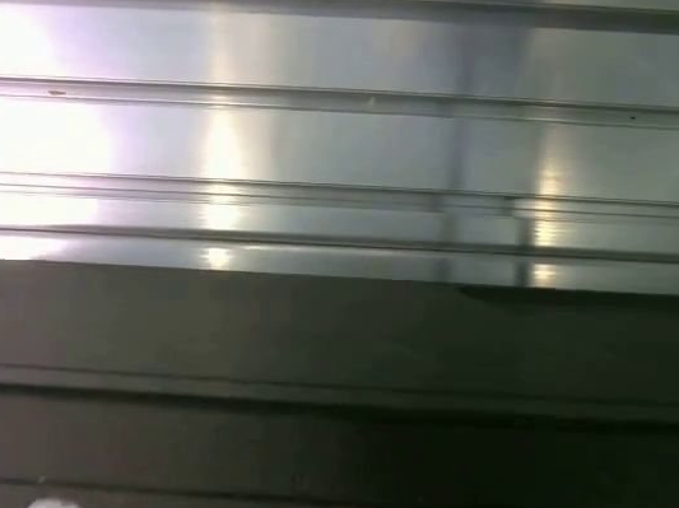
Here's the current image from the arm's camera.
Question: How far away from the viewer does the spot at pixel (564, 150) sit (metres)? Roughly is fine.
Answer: 0.22

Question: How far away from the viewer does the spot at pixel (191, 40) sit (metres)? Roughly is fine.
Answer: 0.22

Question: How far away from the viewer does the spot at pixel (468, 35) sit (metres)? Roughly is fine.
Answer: 0.22

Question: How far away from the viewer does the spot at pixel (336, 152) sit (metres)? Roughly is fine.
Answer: 0.23

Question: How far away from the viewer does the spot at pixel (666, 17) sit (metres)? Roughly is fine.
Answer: 0.21

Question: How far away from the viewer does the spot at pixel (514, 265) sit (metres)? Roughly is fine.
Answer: 0.23

